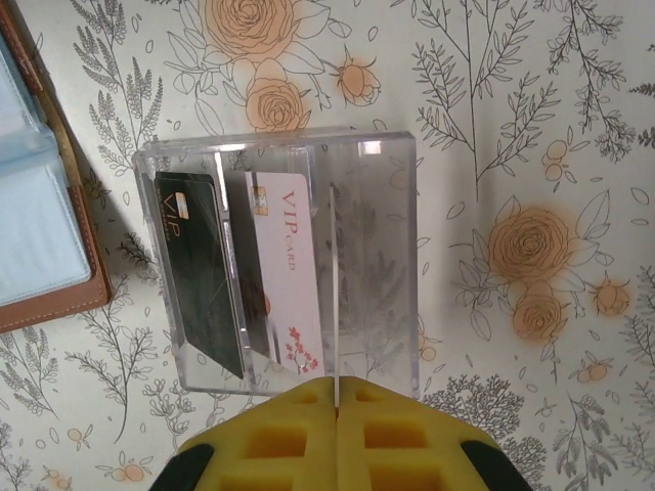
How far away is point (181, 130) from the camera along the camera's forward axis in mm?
186

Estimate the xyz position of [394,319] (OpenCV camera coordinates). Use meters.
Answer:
(0.034, 0.039, 0.211)

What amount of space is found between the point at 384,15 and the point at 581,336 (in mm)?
194

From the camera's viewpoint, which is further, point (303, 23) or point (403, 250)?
point (403, 250)

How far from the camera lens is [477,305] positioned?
0.695 feet

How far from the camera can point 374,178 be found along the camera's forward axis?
18.9 centimetres

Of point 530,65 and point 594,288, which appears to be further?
point 594,288

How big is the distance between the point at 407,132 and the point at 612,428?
0.215m

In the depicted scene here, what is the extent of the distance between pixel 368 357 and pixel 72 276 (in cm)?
15.2

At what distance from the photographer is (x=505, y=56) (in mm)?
177

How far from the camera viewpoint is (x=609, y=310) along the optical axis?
8.39 inches

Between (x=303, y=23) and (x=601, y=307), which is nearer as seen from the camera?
(x=303, y=23)

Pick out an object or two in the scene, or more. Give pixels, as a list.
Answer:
- dark card (199, 275)
- clear plastic tray (379, 256)
- pale VIP card (288, 271)

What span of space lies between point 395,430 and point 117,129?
18.2cm

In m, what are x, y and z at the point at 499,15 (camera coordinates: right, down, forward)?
(0.074, -0.100, 0.172)

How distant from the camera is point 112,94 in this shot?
7.12 inches

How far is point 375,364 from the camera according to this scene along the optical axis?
0.219 m

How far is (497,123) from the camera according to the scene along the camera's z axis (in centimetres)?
18.5
